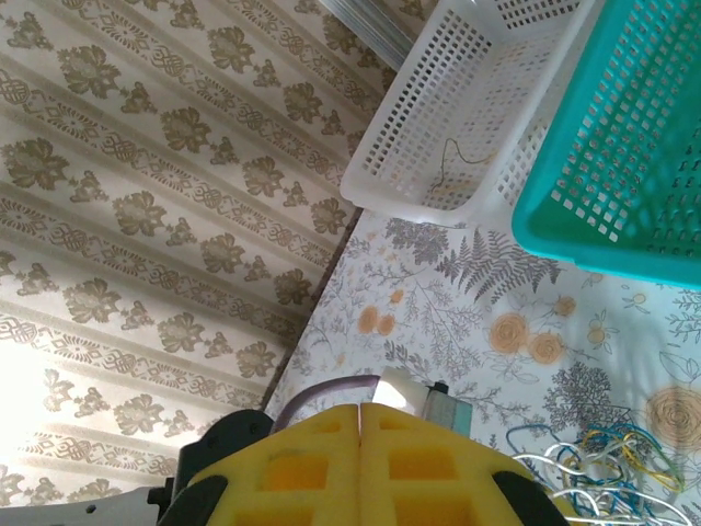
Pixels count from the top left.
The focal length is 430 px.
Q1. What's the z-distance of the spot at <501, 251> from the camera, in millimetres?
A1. 450

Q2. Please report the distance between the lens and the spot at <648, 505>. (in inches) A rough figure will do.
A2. 11

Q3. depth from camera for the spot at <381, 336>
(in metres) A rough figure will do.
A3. 0.54

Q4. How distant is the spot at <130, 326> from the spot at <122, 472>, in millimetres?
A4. 237

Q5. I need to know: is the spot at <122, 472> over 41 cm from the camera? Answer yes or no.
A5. Yes

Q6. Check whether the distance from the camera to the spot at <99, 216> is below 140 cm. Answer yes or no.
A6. Yes

